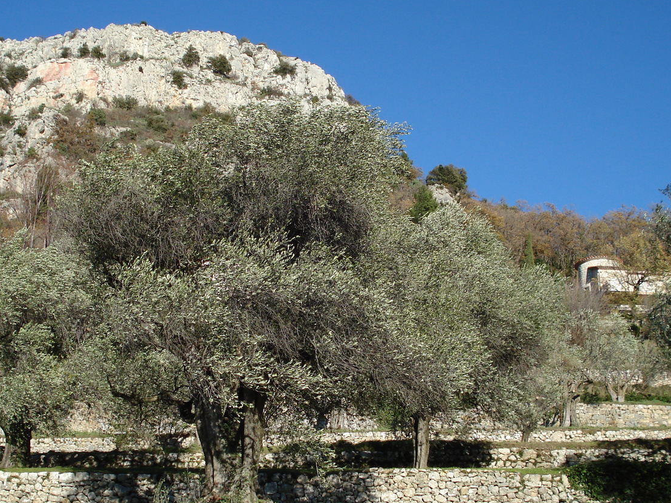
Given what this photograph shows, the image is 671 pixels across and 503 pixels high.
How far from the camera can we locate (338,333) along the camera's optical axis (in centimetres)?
1354

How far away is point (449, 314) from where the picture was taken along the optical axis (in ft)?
59.9

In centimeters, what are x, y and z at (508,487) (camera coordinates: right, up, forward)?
(474, -649, 1868)

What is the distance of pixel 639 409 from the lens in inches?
1476

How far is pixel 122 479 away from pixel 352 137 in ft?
36.7

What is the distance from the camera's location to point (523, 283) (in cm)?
2619

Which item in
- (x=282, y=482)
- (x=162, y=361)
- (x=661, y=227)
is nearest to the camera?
(x=162, y=361)

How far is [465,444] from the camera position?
82.8ft

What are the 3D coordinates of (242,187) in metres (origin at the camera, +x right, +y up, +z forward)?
(-2.02, 1.39, 14.56)

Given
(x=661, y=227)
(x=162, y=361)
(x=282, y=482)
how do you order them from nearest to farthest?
(x=162, y=361) < (x=661, y=227) < (x=282, y=482)

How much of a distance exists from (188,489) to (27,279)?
345 inches

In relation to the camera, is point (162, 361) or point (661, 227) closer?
point (162, 361)

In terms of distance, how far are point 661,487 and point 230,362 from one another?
12.2 metres

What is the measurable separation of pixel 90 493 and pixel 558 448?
1567cm

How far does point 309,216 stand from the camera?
14.5 metres

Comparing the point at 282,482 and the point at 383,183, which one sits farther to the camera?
the point at 282,482

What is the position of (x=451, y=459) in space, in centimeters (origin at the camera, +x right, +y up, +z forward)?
(424, -767, 2490)

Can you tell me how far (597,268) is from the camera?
66190 millimetres

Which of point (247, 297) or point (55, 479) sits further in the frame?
point (55, 479)

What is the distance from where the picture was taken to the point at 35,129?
74.9 meters

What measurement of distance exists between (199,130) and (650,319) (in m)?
11.7

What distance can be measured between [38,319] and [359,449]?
12237 mm

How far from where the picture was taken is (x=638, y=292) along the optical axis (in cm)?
5931
